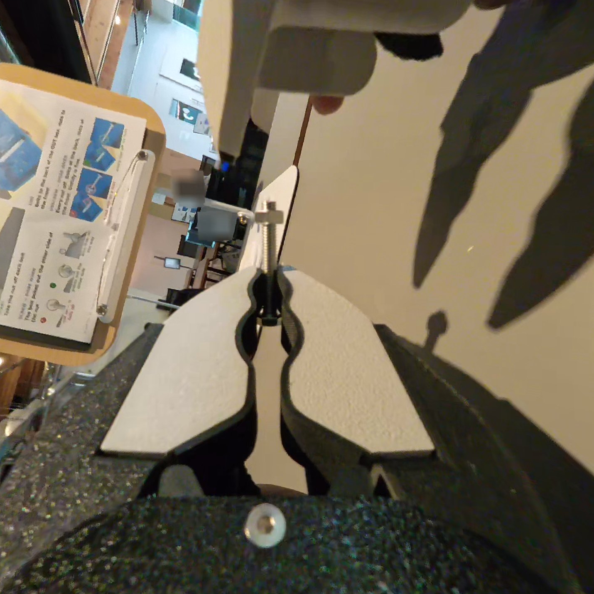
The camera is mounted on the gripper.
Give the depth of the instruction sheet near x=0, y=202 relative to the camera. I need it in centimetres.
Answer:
37 cm.
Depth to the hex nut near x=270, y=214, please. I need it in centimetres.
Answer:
11 cm.
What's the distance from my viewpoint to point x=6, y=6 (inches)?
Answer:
101 in.
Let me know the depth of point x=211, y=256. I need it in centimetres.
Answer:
388 cm.
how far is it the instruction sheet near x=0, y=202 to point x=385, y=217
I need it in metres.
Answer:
0.44 m.
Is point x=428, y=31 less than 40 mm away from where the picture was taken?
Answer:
No.
